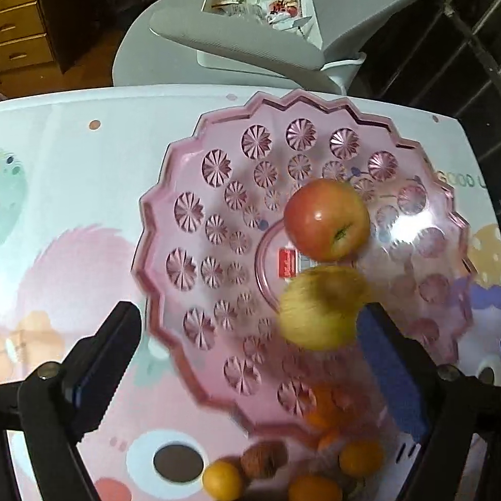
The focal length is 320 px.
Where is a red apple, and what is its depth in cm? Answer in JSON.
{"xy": [325, 216], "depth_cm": 23.5}
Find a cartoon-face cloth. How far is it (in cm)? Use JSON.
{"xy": [33, 344], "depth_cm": 21.1}
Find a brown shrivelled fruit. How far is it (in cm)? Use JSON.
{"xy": [262, 458], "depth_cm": 19.1}
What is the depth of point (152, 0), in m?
1.094
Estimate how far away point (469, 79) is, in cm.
48.9
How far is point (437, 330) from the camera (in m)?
0.219
